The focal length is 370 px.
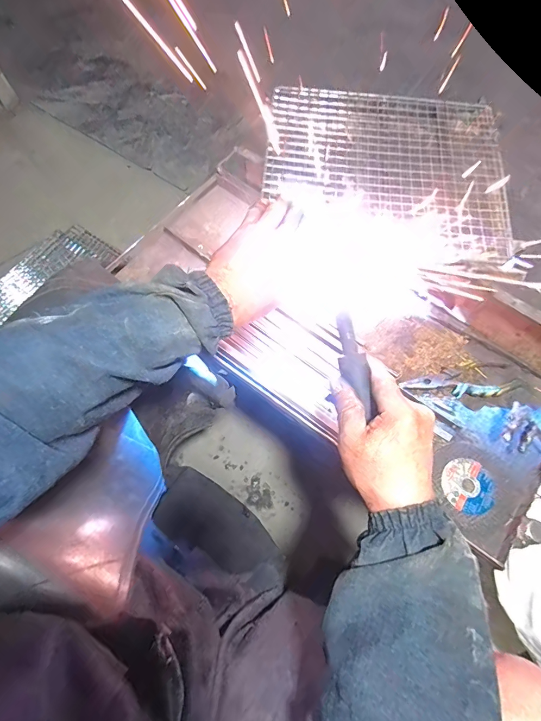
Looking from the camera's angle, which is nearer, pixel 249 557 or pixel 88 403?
pixel 88 403

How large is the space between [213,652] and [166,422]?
27.8 cm

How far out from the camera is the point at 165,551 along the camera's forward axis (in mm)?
505

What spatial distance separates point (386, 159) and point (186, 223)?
308 mm

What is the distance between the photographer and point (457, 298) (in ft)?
1.898

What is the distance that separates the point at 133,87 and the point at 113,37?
10.07 inches

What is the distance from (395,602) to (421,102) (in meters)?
0.578

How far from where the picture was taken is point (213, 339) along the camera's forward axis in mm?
338

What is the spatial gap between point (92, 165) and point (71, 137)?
0.428ft

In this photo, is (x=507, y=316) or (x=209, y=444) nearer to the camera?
(x=507, y=316)

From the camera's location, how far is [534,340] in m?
0.533

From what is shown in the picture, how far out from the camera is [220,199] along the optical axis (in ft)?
1.962

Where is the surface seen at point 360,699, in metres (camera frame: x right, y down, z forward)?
(0.059, 0.224, 0.246)

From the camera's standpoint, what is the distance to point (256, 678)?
1.187 ft

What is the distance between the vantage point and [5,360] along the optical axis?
0.252 meters

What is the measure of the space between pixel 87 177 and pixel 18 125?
312 mm

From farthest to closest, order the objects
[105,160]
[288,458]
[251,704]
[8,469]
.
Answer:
[105,160] > [288,458] > [251,704] > [8,469]

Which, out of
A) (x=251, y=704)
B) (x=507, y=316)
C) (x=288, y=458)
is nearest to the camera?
(x=251, y=704)

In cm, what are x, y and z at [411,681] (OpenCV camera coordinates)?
(9.3, 21.2, 24.6)

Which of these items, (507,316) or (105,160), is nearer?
(507,316)

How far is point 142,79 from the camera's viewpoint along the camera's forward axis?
129.5 cm

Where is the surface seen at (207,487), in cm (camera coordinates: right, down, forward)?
(-9.4, 19.1, 55.9)

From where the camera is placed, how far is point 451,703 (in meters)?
0.242
